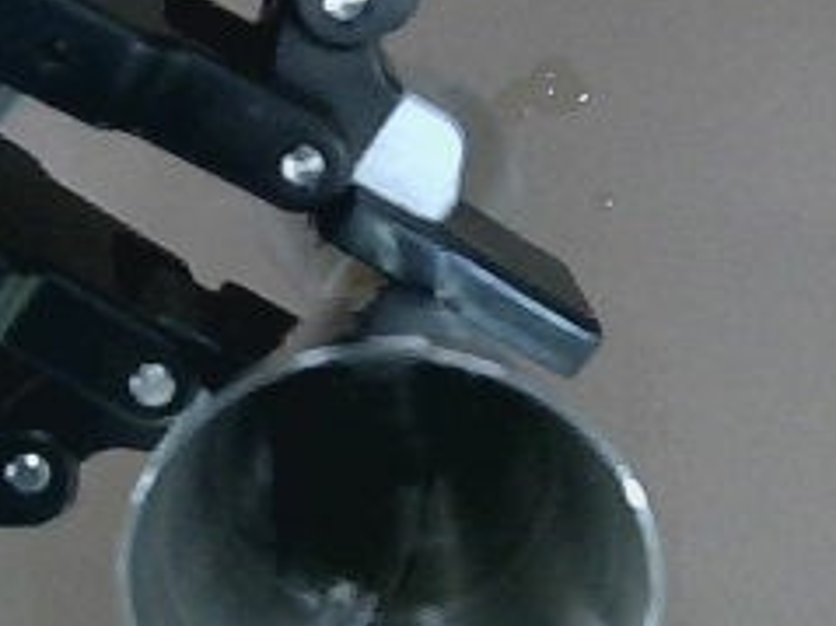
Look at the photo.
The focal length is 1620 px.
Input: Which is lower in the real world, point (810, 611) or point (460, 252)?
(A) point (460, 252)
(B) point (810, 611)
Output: B
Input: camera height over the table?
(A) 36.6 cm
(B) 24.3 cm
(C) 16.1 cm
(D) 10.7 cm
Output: A
